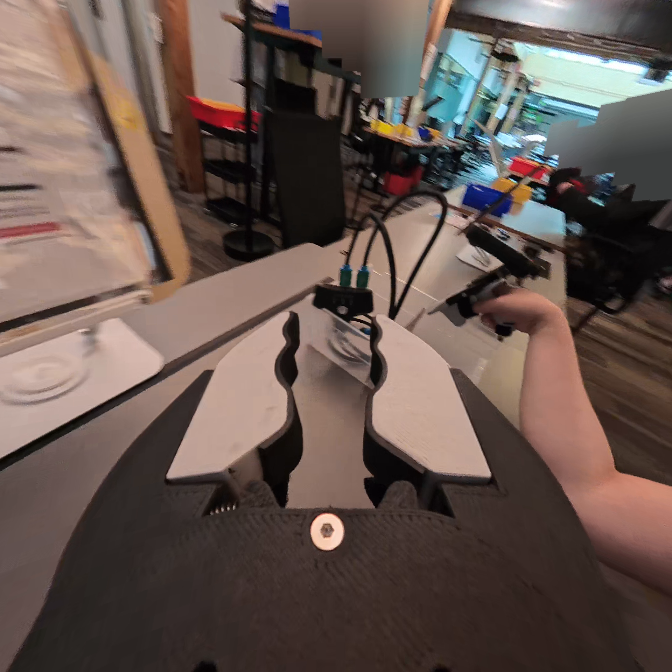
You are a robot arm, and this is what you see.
**Question:** How far away from the viewer does the black HDMI switch at <343, 301> sit? Answer in m.
**Answer:** About 0.441 m from the camera.

**Question:** How far would I have to move to get from the black chair at <305, 182> to the black HDMI switch at <343, 301> in a straight line? Answer in m.
**Answer:** Straight line: 0.697 m.

**Question:** hey which is further back, the black chair at <305, 182> or the spot at <0, 301>
**Answer:** The black chair at <305, 182>, it's more distant.

**Question:** distance from camera to the spot at <471, 5>? Answer in m.
**Answer:** Looks like 4.390 m.

**Question:** Less than 0.92 m from the camera: is that where the spot at <251, 239> is? True or false?
**Answer:** False.

